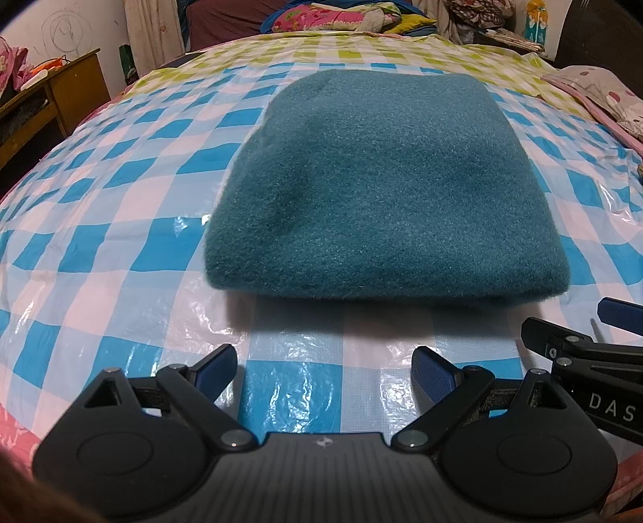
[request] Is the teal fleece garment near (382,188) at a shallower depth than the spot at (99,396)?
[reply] No.
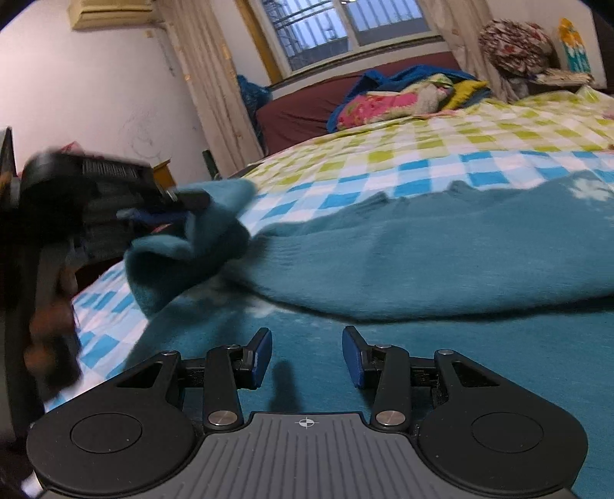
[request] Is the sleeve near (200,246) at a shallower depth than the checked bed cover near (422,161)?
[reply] Yes.
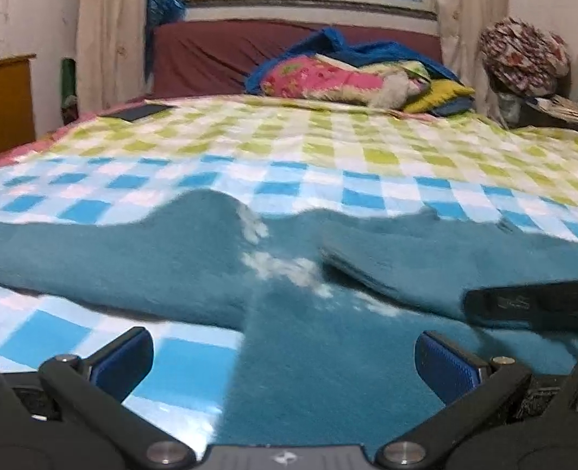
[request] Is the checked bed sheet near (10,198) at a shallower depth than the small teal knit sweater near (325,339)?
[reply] No.
